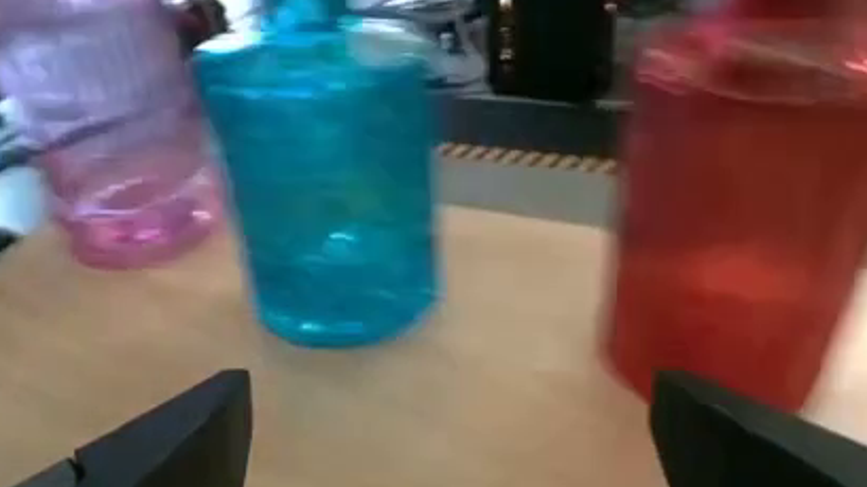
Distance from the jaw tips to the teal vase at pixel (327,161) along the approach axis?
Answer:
3.1 in
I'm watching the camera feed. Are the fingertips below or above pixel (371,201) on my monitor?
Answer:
below
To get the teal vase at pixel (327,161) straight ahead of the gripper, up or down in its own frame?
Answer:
up
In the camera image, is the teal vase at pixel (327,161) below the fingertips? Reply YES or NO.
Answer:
NO
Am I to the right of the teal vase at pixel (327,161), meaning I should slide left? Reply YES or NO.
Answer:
YES
